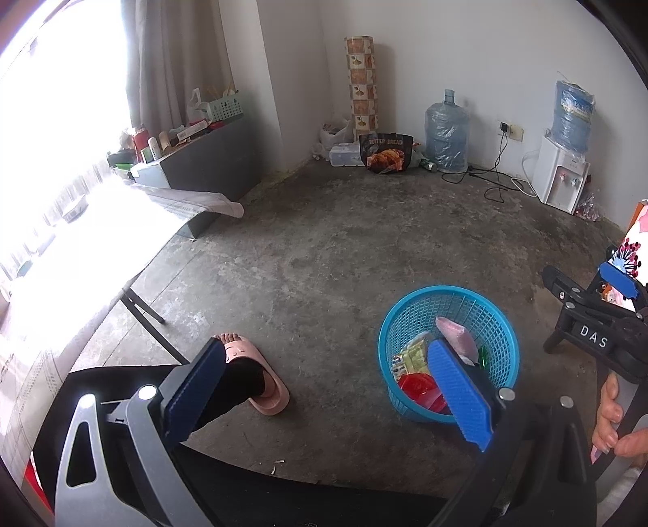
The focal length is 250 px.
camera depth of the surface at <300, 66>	42.6 inches
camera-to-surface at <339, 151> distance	50.7 inches
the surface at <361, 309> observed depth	26.6 inches
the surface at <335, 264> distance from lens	31.7 inches
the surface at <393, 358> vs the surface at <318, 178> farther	the surface at <318, 178>
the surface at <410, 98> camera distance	47.5 inches
